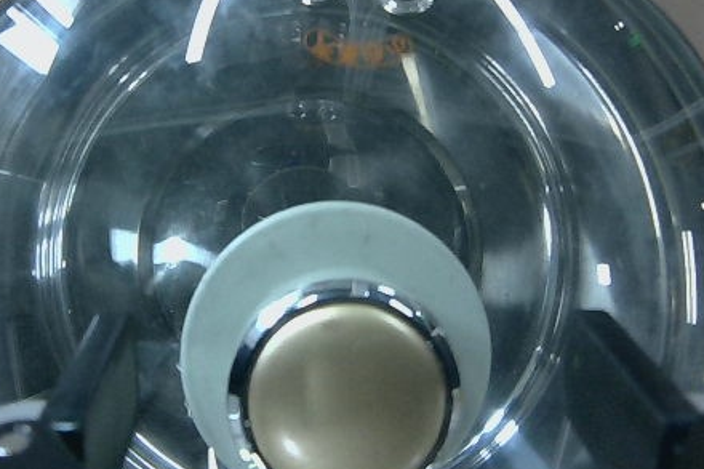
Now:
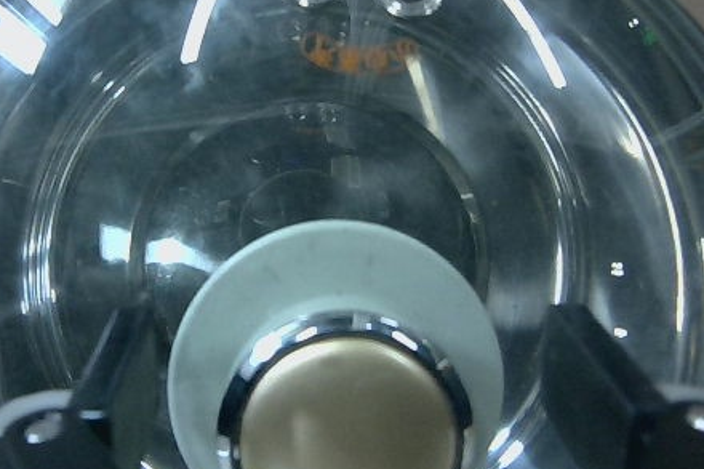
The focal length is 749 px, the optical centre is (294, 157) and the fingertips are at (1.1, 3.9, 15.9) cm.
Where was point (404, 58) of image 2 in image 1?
[399, 55]
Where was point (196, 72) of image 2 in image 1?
[206, 67]
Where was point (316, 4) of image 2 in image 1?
[317, 2]
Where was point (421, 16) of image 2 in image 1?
[415, 14]
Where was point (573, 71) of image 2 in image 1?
[559, 67]
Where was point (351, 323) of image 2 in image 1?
[351, 291]
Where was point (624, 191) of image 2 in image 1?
[609, 182]
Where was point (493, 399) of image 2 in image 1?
[481, 367]
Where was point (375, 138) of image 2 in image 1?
[373, 134]
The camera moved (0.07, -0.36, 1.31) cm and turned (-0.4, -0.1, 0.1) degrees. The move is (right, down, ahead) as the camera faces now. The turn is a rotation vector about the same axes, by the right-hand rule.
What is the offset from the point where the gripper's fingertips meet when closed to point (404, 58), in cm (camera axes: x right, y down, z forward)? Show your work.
Match in image 1: (399, 55)
Lens distortion: small
Without the rotation = (399, 55) rotated by (0.4, 0.1, -0.1) degrees = (400, 49)
Shift in y = 49 - 58 = -9 px, too small to triangulate
Depth by eye ≈ 18.6 cm
Right of the camera = (x - centre x) * depth / focal length = (404 - 294) * 18.6 / 749 = 2.7 cm
Down from the camera = (y - centre y) * depth / focal length = (58 - 157) * 18.6 / 749 = -2.5 cm
From the fingertips = (right, down, depth) - fingertips = (2.7, -2.5, 18.6) - (1.1, 3.9, 15.9) = (1.6, -6.4, 2.7) cm
Is that point where the fingertips would close? no
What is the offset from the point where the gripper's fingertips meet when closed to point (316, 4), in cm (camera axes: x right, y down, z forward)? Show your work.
Match in image 1: (317, 2)
Lens distortion: small
Without the rotation = (317, 2) rotated by (0.4, 0.1, -0.1) degrees = (318, -4)
Shift in y = -4 - 4 = -8 px, too small to triangulate
Depth by eye ≈ 18.2 cm
Right of the camera = (x - centre x) * depth / focal length = (316 - 294) * 18.2 / 749 = 0.5 cm
Down from the camera = (y - centre y) * depth / focal length = (4 - 157) * 18.2 / 749 = -3.7 cm
From the fingertips = (right, down, depth) - fingertips = (0.5, -3.7, 18.2) - (1.1, 3.9, 15.9) = (-0.6, -7.6, 2.3) cm
Is that point where the fingertips would close? no
